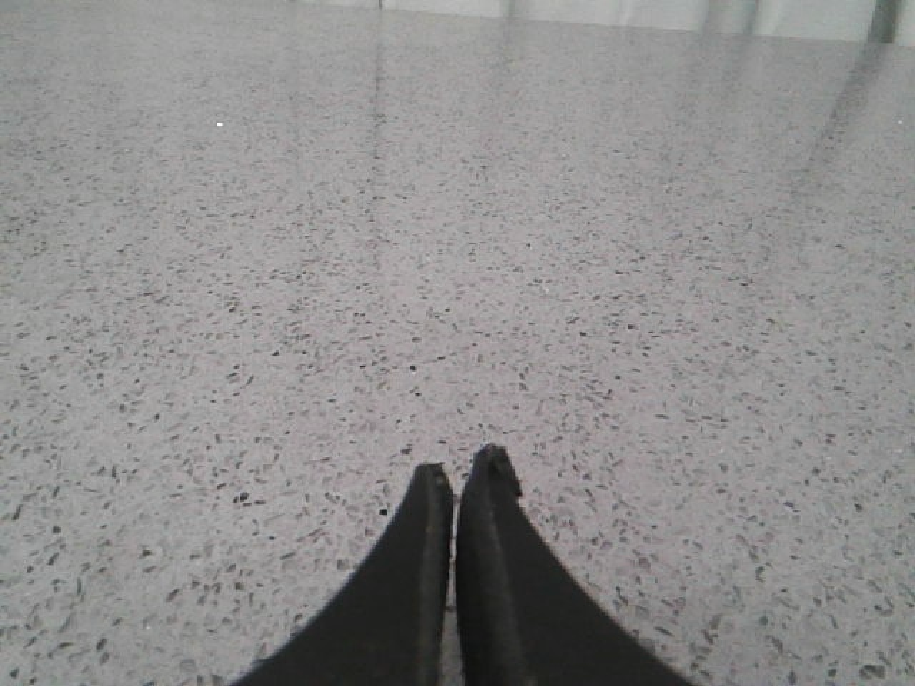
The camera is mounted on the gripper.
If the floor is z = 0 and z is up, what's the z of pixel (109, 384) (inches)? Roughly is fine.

0 inches

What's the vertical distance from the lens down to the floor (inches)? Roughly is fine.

5 inches

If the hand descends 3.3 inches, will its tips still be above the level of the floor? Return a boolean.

false

